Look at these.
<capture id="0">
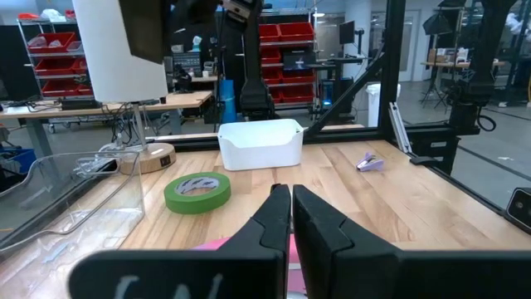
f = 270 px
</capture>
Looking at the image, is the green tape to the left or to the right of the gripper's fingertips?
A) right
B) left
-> B)
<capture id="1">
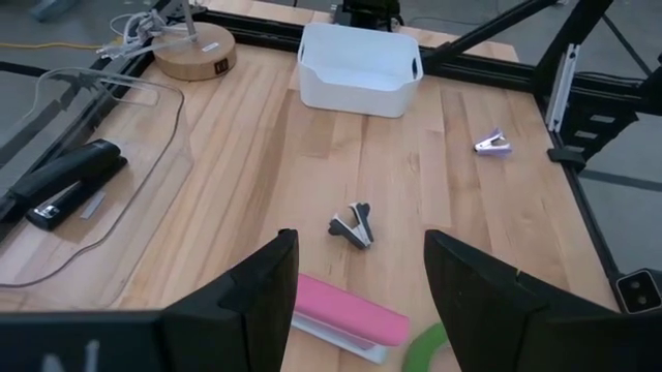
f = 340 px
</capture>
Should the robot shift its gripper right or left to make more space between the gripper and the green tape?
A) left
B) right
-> A)
